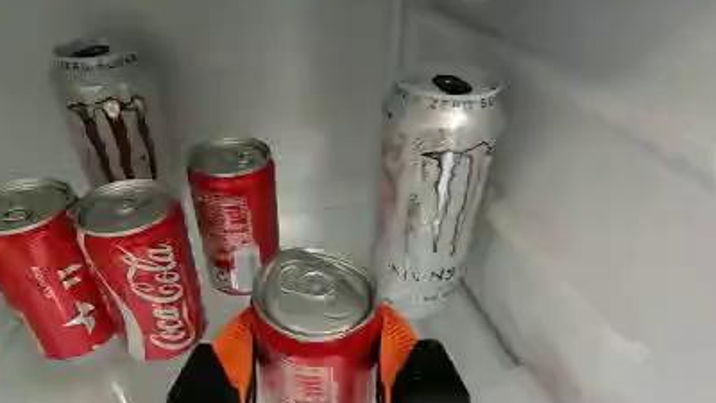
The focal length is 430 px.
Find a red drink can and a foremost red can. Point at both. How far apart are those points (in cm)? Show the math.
Red drink can: pixel (18, 224), depth ≈ 21.8 cm
Foremost red can: pixel (317, 323), depth ≈ 16.5 cm
Gap in the image plane ≈ 15.8 cm
Depth gap = 21.8 − 16.5 = 5.3 cm
Total distance = √(gap in the image plane² + depth gap²) = √(15.8² + 5.3²) = 16.7 cm
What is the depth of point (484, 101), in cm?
21.1
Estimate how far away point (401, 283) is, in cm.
28.0
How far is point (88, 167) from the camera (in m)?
0.300
